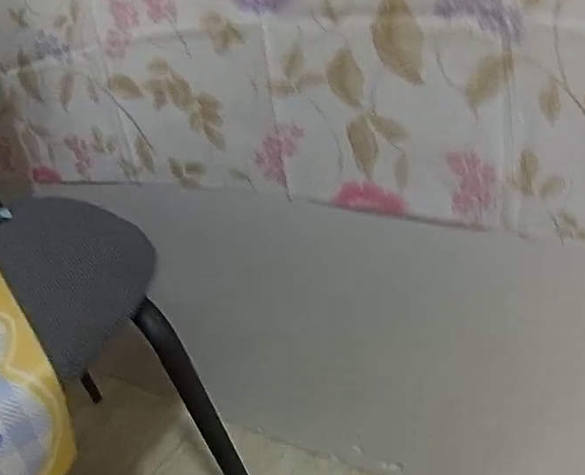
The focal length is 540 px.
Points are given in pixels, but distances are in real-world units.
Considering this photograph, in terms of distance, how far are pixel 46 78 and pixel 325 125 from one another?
39.5 centimetres

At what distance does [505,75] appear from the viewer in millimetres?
397

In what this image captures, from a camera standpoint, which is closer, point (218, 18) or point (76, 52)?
point (218, 18)

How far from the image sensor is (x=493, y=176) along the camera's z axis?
1.452 ft

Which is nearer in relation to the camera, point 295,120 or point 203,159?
point 295,120

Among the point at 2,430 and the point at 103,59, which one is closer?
the point at 2,430

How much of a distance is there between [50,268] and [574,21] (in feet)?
1.41

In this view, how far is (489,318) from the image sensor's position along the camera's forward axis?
19.94 inches

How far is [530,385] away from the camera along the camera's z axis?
1.677 ft

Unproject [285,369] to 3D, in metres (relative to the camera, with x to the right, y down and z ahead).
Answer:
(-0.009, 0.174, 0.703)

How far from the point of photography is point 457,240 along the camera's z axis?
488 millimetres

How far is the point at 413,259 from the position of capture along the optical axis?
1.717 ft

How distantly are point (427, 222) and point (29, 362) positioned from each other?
0.36 m

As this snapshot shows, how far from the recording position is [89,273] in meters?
0.36

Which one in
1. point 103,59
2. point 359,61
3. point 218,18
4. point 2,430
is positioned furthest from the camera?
point 103,59

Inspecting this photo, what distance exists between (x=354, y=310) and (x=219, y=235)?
18.2 cm

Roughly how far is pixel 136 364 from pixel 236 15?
640 millimetres

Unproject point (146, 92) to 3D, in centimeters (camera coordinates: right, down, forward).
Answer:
(-15.8, -17.0, 58.7)

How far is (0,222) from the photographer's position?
0.49m

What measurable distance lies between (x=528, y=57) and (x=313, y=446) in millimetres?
607

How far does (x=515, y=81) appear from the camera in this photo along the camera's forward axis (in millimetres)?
395

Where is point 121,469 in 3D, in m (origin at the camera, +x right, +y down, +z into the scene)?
(-0.273, 0.364, 0.777)

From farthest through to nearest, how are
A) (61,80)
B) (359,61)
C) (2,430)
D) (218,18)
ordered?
(61,80)
(218,18)
(359,61)
(2,430)
